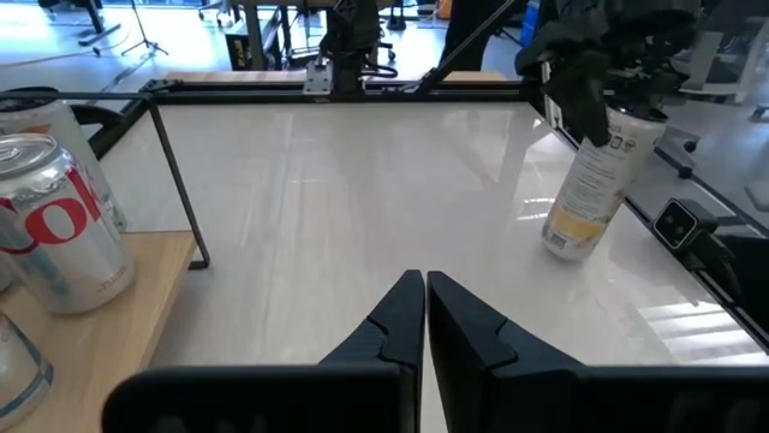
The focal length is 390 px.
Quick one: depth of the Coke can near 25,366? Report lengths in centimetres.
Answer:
Approx. 23.4 centimetres.
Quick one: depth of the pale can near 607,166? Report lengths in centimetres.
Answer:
Approx. 36.7 centimetres.
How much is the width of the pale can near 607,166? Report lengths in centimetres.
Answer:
Approx. 5.9 centimetres.
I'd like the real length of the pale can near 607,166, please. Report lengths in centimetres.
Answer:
Approx. 17.3 centimetres.
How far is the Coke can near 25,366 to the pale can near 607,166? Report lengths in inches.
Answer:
Approx. 18.5 inches.
